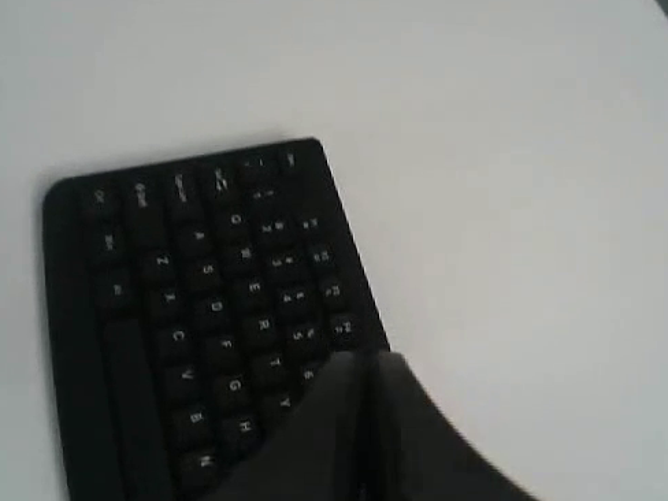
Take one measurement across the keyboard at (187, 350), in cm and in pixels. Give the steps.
True span ≈ 14.5 cm
Endpoints: (53, 373), (378, 318)
Apparent span = sqrt((378 - 53)^2 + (373 - 318)^2) = 330 px
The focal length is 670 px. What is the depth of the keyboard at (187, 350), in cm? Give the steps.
Distance = focal length * true span / apparent span = 670 * 14.5 / 330 = 29.4 cm
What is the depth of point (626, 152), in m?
0.416
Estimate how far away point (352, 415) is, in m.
0.092
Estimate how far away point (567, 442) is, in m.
0.326
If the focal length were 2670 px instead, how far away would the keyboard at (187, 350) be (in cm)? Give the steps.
Distance = focal length * true span / apparent span = 2670 * 14.5 / 330 = 117.3 cm
